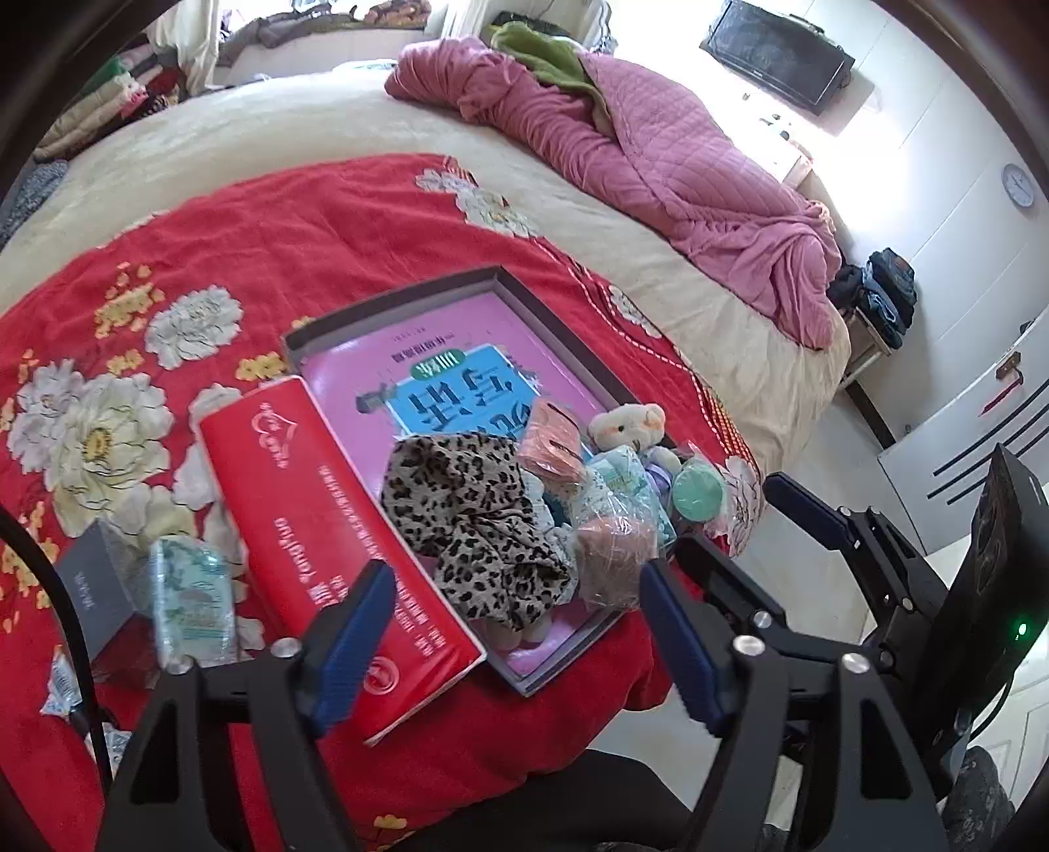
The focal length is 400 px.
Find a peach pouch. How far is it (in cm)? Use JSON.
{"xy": [551, 440], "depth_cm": 25.6}
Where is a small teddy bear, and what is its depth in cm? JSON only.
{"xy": [627, 423], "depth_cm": 30.7}
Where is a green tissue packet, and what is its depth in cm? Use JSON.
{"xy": [191, 597], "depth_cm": 16.0}
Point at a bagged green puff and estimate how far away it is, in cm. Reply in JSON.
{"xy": [699, 489], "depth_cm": 25.8}
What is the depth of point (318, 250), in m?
0.35
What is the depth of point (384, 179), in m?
0.44
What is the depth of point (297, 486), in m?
0.17
